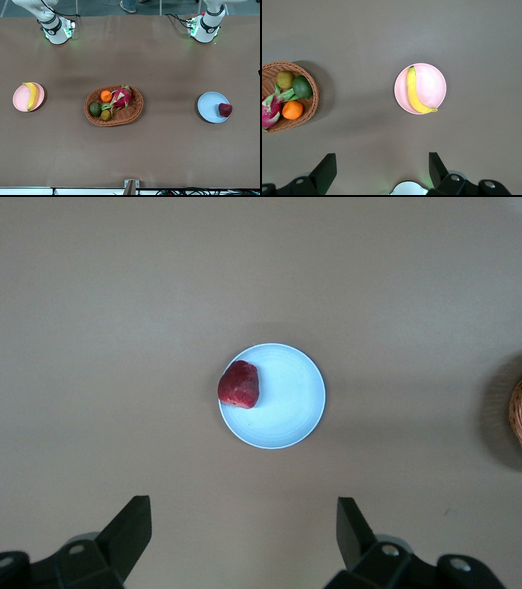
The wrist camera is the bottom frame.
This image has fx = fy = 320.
Input: Work out how far the gripper fingertips are from the apple @ (239, 385). A rough figure will do.
Output: 38 cm
